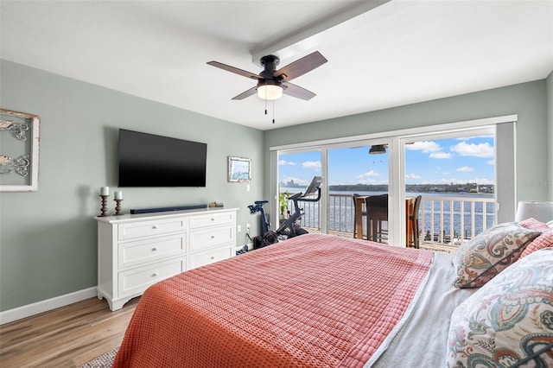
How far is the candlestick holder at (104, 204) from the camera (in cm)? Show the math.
Edge pixels: (104, 195), (103, 216)
Physical size ≈ 24.1 cm
Size in pixels = √((104 - 103)² + (216 - 195)²) = 21 px
Focal length ≈ 240 px
Depth = focal length · physical size / size in pixels = 240 · 24.1 / 21 = 275.4 cm
